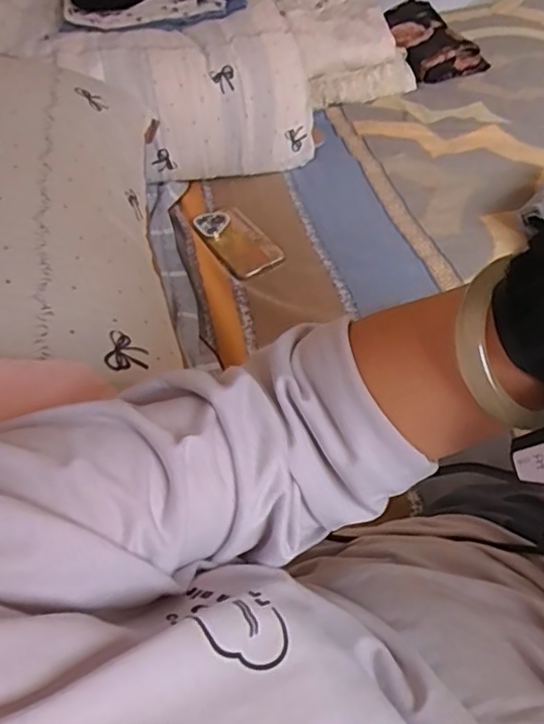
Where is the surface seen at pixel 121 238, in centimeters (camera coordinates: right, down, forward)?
(-14.8, -12.3, 60.8)

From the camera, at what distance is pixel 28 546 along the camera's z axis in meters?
0.20

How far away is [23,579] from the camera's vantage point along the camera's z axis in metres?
0.20

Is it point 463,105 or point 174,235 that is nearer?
point 174,235

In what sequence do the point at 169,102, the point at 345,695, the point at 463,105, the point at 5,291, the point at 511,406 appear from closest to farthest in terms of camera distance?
the point at 511,406
the point at 345,695
the point at 5,291
the point at 169,102
the point at 463,105

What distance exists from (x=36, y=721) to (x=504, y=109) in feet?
3.92

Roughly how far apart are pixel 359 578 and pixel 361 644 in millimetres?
66

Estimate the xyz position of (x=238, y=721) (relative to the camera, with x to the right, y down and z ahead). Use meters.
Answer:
(-0.011, 0.127, 0.219)

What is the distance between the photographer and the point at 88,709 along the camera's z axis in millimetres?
187

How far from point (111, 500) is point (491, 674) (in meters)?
0.22

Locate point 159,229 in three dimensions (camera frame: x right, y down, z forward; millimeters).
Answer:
(-167, -200, 915)

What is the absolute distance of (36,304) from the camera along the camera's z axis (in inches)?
18.99

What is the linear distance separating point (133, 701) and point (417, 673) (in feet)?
0.54

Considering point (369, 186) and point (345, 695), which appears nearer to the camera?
point (345, 695)

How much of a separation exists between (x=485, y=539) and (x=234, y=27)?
0.83 metres

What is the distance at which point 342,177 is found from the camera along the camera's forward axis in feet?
3.19

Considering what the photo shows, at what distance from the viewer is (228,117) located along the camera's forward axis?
92.3cm

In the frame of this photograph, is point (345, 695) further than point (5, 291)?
No

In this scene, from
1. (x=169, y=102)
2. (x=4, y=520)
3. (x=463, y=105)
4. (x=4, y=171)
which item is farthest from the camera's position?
(x=463, y=105)

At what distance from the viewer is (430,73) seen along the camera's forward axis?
1123mm

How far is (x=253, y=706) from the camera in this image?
0.23 m

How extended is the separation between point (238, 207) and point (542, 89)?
2.082ft

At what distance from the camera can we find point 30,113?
64.2cm
